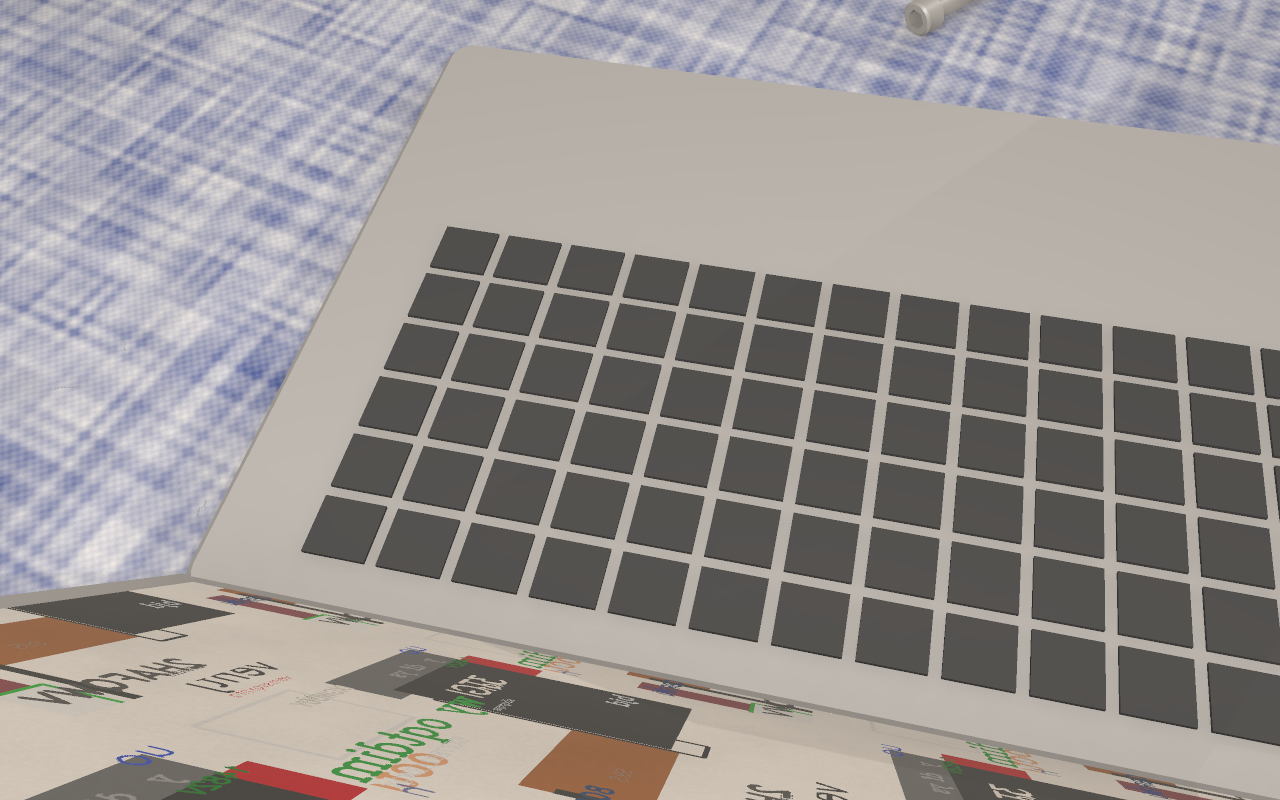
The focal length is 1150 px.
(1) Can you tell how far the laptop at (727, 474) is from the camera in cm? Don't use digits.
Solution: twenty-nine centimetres
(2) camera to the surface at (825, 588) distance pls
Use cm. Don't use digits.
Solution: twenty-seven centimetres
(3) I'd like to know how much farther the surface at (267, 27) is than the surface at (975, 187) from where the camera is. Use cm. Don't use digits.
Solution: eight centimetres
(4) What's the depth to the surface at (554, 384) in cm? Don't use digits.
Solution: thirty centimetres
